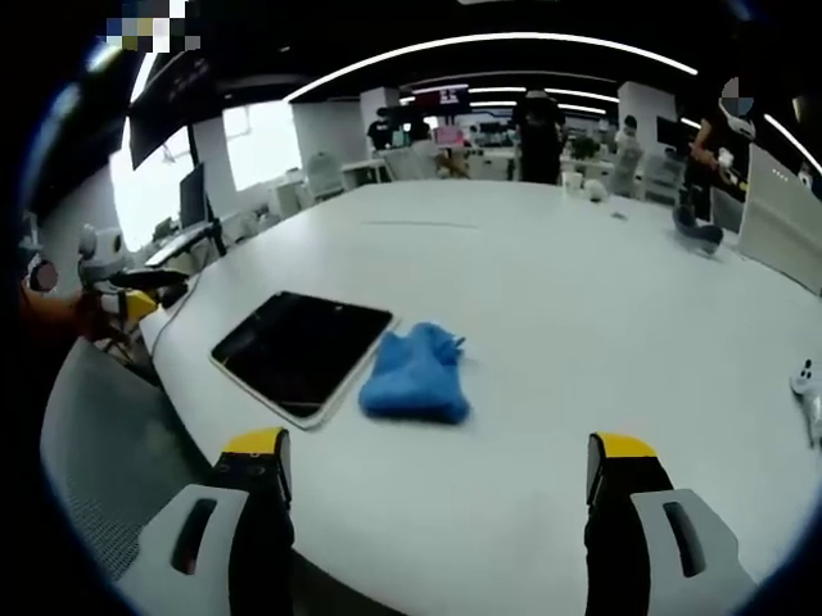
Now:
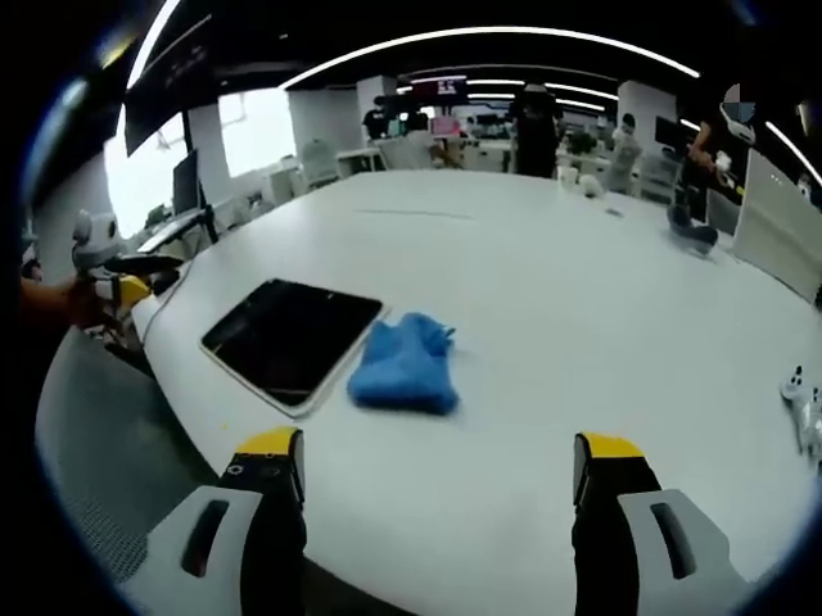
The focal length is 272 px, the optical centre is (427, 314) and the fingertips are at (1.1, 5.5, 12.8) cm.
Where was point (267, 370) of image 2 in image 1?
[277, 382]
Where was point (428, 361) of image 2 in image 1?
[439, 370]
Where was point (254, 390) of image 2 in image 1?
[266, 403]
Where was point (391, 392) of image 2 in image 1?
[402, 402]
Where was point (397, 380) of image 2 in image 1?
[408, 390]
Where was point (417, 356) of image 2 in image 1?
[428, 366]
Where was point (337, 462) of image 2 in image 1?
[347, 472]
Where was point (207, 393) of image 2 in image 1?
[217, 405]
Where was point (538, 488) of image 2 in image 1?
[549, 492]
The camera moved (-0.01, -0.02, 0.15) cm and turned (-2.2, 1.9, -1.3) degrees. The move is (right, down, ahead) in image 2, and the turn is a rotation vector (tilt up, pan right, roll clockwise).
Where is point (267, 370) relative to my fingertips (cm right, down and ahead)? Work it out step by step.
In image 1: (277, 382)
Lens distortion: too large to triangulate
Depth ≈ 23.2 cm
Right of the camera ≈ -15.8 cm
Down from the camera ≈ 5.6 cm
From the fingertips = (right, down, depth) - fingertips = (-15.8, 5.6, 23.2) - (1.1, 5.5, 12.8) = (-16.9, 0.1, 10.4) cm
Between the fingers? no
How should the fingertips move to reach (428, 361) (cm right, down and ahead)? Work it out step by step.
In image 1: (439, 370)
Lens distortion: small
With the camera's turn undone = (439, 370) rotated by (2.2, -1.9, 1.3) degrees = (429, 359)
Parallax in y = 359 - 361 = -2 px, too small to triangulate
Depth ≈ 20.8 cm
Right of the camera = (x - centre x) · depth / focal length = (428 - 427) · 20.8 / 272 = 0.1 cm
Down from the camera = (y - centre y) · depth / focal length = (361 - 314) · 20.8 / 272 = 3.6 cm
From the fingertips = (right, down, depth) - fingertips = (0.1, 3.6, 20.8) - (1.1, 5.5, 12.8) = (-1.0, -1.9, 8.0) cm
Between the fingers? no
